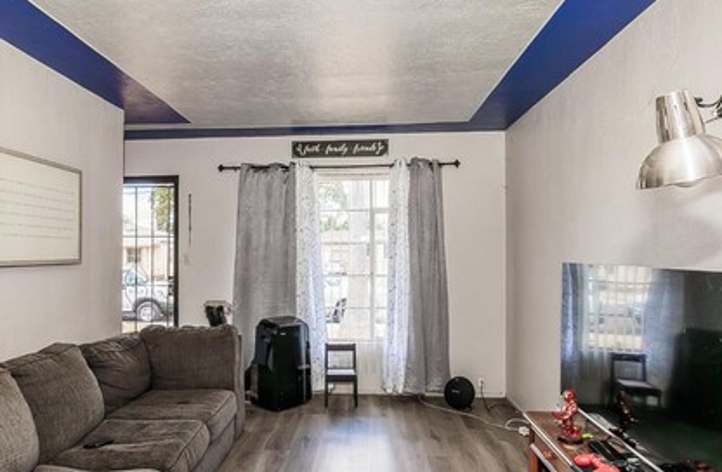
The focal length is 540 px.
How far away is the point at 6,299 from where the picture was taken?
2.76m

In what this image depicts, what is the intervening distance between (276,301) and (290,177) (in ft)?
3.90

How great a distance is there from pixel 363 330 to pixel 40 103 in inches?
134

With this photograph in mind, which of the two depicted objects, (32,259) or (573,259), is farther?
(573,259)

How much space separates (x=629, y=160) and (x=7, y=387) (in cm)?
309

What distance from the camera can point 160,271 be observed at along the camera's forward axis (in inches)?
208

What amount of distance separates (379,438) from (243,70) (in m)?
2.77

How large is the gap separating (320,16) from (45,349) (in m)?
2.31

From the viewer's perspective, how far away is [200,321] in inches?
207

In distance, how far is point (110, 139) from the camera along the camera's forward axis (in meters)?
4.03

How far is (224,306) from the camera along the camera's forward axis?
15.9 feet

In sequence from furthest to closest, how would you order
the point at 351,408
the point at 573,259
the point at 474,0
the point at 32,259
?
the point at 351,408
the point at 573,259
the point at 32,259
the point at 474,0

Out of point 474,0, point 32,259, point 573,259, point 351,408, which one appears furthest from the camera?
point 351,408

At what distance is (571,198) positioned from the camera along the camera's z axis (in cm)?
356

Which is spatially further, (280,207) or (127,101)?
(280,207)

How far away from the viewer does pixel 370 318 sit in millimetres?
5328

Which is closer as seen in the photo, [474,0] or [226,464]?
[474,0]

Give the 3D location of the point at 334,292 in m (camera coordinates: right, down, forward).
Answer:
(-0.28, 0.56, 5.33)

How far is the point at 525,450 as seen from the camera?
3874 mm

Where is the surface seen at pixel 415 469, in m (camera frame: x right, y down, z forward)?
(0.34, 1.49, 3.44)

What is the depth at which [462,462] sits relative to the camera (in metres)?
3.59

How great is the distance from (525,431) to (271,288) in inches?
98.3

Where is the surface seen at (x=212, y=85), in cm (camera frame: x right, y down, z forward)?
(-102, -103, 367)
